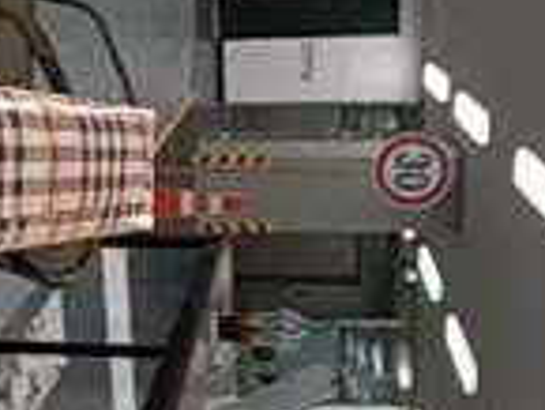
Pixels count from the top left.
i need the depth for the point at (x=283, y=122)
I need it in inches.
roughly 403 in

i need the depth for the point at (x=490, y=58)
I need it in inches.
roughly 271 in

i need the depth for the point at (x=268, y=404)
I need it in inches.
roughly 49 in

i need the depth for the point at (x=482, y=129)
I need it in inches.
roughly 286 in

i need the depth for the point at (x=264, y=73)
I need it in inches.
roughly 402 in

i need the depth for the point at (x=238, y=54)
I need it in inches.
roughly 399 in

